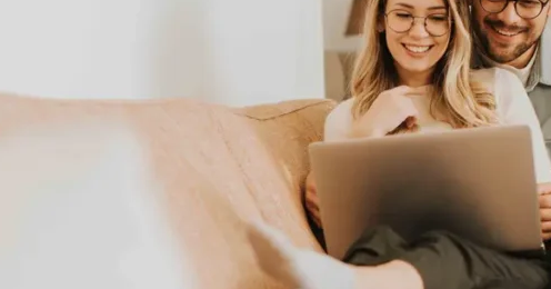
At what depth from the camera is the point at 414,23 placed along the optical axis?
2.28m

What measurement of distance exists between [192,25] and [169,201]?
1.28 m

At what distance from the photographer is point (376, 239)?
1.71 meters

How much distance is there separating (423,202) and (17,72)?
75cm

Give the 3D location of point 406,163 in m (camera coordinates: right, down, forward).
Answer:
(0.22, 0.03, 1.75)

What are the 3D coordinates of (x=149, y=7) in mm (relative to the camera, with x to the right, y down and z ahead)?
(-287, -311, 2341)

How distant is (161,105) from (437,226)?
1.77 feet

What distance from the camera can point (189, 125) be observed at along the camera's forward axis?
69.1 inches

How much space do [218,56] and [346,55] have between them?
228 cm

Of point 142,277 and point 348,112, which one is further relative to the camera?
point 348,112

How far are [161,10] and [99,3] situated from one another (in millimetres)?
318

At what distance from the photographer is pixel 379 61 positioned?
2.36 meters

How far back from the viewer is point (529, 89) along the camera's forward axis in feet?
7.90

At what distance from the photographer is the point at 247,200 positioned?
5.84 feet

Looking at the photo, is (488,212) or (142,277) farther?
(488,212)

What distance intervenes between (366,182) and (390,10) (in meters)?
0.63

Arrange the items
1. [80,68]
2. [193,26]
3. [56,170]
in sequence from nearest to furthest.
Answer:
[56,170] < [80,68] < [193,26]

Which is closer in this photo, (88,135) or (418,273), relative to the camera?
(88,135)

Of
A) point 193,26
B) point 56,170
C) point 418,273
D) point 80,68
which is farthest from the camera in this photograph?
point 193,26

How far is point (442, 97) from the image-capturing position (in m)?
2.24

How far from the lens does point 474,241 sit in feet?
6.07

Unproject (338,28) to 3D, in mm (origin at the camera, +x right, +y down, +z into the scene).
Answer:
(311, -579, 5229)

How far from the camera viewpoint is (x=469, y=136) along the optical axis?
1.70m
